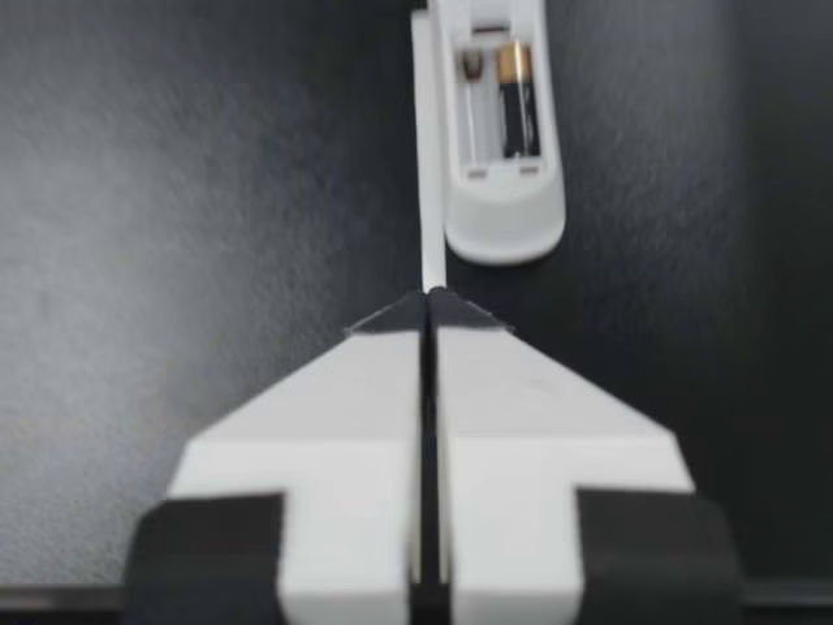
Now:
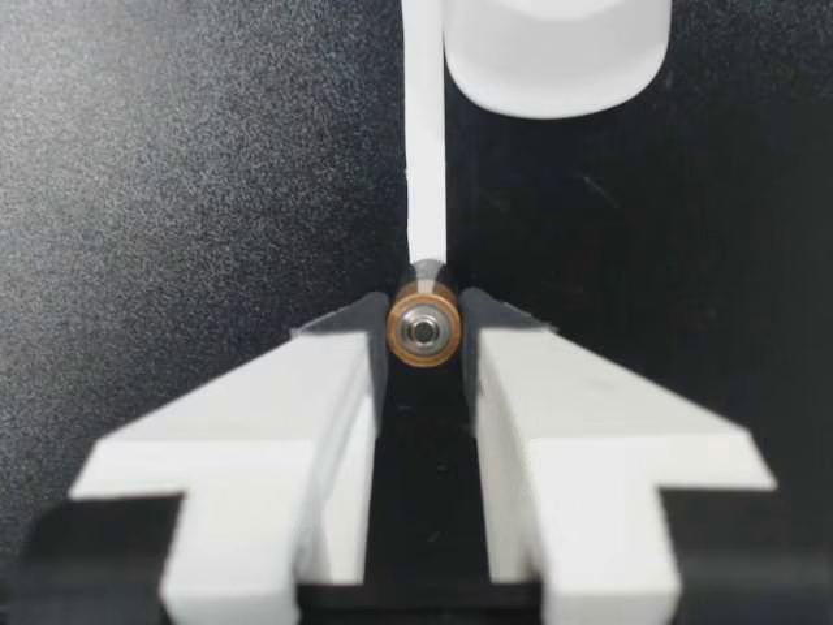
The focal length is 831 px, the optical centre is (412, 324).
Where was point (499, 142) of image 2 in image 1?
[476, 279]
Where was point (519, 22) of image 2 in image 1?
[481, 204]
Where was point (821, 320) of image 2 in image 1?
[684, 381]
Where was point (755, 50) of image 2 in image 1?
[618, 227]
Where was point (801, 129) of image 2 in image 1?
[651, 269]
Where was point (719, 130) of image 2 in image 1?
[603, 270]
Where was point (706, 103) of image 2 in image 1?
[594, 256]
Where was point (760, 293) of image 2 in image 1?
[643, 364]
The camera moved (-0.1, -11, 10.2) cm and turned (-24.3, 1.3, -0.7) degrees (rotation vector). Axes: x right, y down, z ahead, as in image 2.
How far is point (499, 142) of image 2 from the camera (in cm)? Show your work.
In image 1: (476, 279)
Lens distortion: small
With the camera's turn undone = (476, 279) rotated by (24.3, -1.3, 0.7) degrees = (467, -106)
Shift in y = -106 − 142 = -248 px
Pixels from centre = -106 − 324 = -430 px
Depth = (focal length × move down − pixels from centre × move ahead) / shift = (831 × (-11) − (-430) × 10.2) / (-248) = (-9141 − (-4386)) / (-248) = -4755 / (-248) = 19.2 cm
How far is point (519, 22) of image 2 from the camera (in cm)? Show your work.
In image 1: (481, 204)
Lens distortion: small
With the camera's turn undone = (481, 204) rotated by (24.3, -1.3, 0.7) degrees = (476, -204)
Shift in y = -204 − 22 = -226 px
Pixels from centre = -204 − 324 = -528 px
Depth = (focal length × move down − pixels from centre × move ahead) / shift = (831 × (-11) − (-528) × 10.2) / (-226) = (-9141 − (-5385.6)) / (-226) = -3755.4 / (-226) = 16.6 cm
